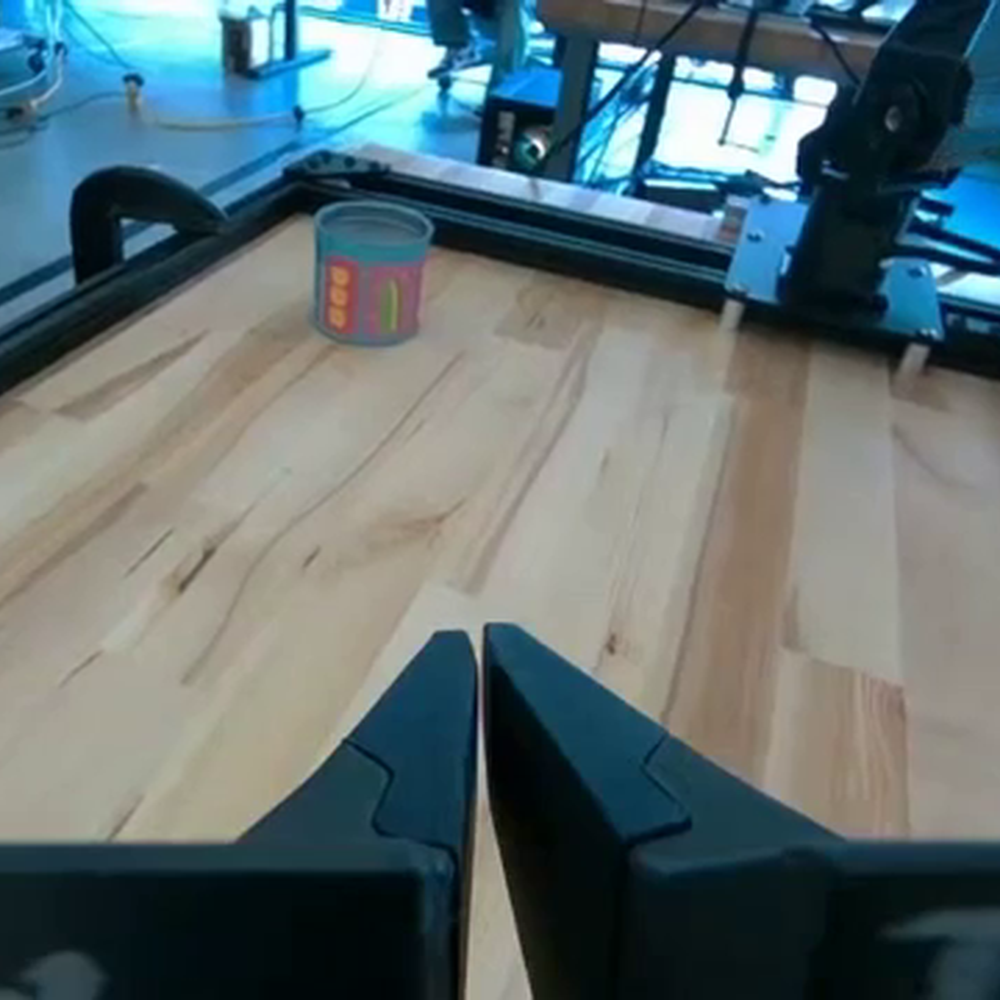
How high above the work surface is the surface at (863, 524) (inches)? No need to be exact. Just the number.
0
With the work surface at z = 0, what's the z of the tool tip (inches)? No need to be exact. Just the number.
6
